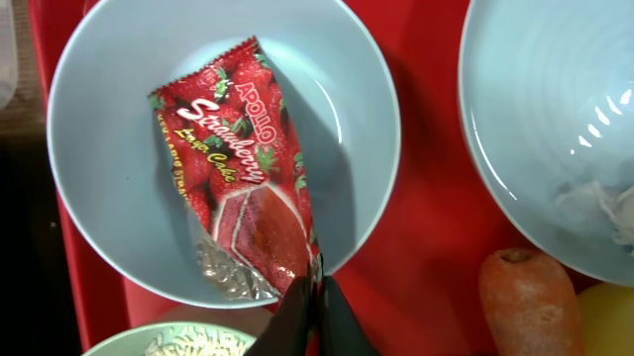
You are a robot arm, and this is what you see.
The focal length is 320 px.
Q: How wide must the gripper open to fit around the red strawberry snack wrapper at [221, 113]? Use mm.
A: I'd put it at 51 mm.
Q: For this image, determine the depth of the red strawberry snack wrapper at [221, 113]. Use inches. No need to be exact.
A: Looks like 5 in.
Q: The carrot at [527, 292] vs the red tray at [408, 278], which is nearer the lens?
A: Closer: the carrot
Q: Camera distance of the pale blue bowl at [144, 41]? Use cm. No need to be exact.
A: About 12 cm.
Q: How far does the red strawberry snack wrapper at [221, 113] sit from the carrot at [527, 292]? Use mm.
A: Roughly 145 mm.
